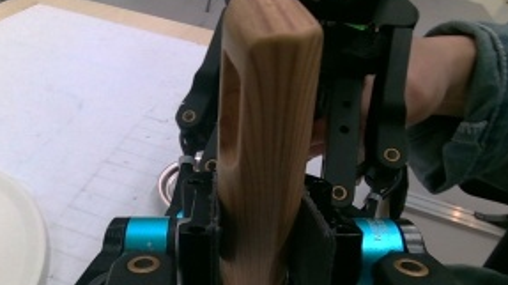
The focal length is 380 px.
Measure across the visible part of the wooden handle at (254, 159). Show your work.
Real span ≈ 1.9 cm
Endpoints: (218, 157), (305, 162)
Span in the image = √((305 − 218)² + (162 − 157)²) = 87 px
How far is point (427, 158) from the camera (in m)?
0.262
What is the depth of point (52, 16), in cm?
53.0
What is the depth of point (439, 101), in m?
0.221
